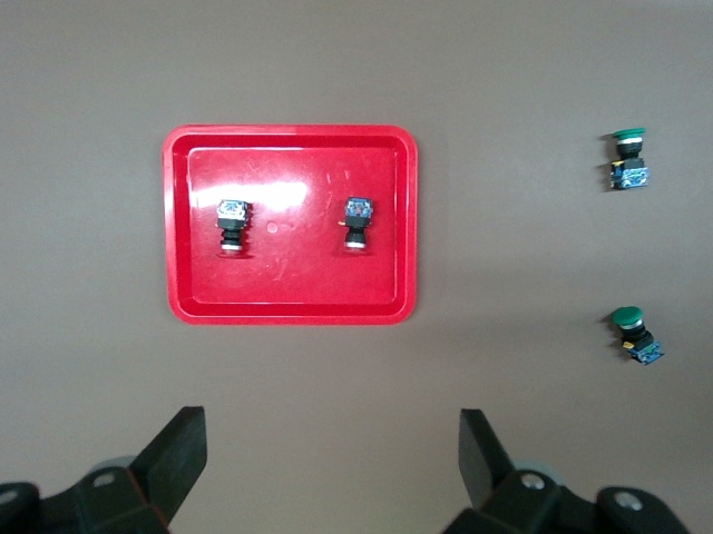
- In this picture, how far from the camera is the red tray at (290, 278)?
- 607 millimetres
